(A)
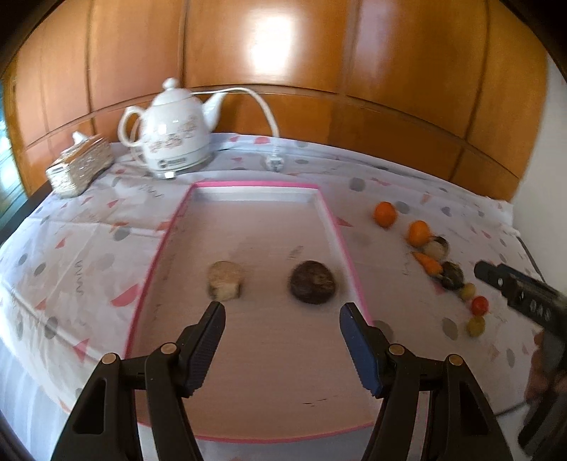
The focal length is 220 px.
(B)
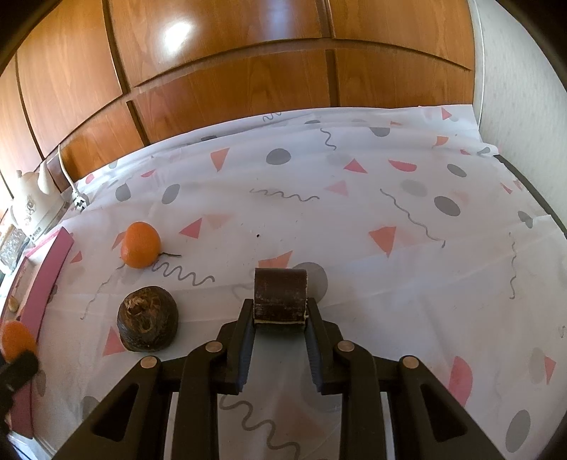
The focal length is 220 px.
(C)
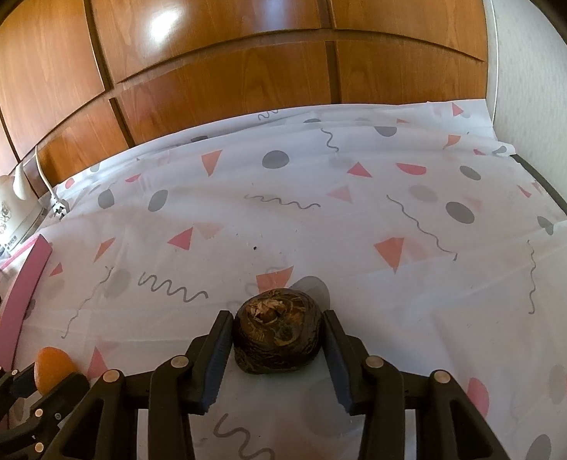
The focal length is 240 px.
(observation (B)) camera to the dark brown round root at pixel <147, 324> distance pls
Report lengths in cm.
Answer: 10.4
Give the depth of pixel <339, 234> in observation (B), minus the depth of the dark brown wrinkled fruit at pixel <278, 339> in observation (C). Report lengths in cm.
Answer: 6.1
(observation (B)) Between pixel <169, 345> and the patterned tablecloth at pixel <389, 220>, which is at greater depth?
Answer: patterned tablecloth at pixel <389, 220>
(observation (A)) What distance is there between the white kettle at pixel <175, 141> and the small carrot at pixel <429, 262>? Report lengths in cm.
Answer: 44.6
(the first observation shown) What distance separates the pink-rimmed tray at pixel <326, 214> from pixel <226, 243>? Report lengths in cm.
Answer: 12.6
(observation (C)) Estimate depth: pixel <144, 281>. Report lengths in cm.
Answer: 15.5
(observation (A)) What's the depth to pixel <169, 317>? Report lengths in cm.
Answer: 17.0
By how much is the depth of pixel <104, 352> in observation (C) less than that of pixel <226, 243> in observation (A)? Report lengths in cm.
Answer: 13.3
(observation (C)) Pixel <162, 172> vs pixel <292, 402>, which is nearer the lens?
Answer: pixel <292, 402>
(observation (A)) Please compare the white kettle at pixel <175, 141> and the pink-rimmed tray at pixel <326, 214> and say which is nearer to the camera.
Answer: pink-rimmed tray
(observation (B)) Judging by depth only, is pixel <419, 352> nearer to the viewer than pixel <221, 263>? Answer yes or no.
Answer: yes
